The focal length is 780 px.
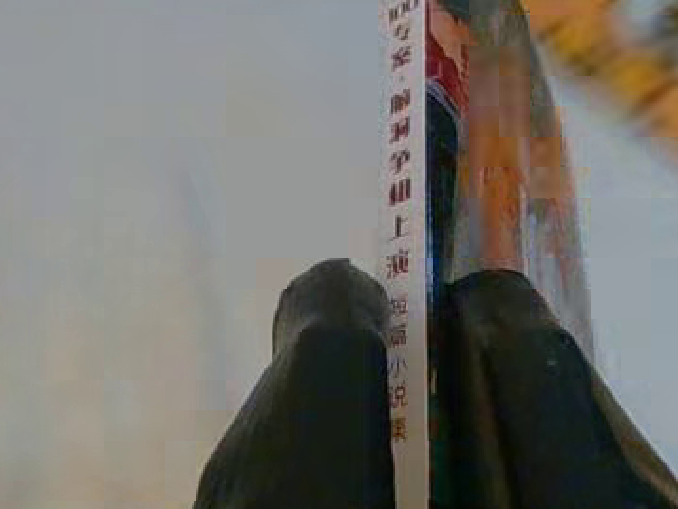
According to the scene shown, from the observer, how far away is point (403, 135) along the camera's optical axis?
91mm

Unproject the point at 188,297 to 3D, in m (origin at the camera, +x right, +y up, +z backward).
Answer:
(-0.066, -0.019, -0.344)

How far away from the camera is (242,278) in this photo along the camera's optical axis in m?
0.356

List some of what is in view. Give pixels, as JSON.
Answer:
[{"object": "book", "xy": [435, 152]}]

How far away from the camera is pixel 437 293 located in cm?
8.6

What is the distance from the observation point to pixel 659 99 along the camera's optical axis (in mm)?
483

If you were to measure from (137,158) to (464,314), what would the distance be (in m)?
0.374

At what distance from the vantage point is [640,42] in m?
0.546

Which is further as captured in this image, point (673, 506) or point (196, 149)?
point (196, 149)

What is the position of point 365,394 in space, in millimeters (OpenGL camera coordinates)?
(2, -12, -68)

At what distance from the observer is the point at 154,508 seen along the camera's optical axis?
0.264 meters

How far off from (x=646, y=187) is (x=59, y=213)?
1.026 ft

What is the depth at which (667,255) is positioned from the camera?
1.236 ft

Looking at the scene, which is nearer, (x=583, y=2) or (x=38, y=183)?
(x=38, y=183)

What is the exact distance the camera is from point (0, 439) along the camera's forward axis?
282 mm

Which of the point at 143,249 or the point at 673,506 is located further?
the point at 143,249

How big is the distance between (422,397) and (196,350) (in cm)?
25.4

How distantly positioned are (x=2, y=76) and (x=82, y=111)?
73 mm
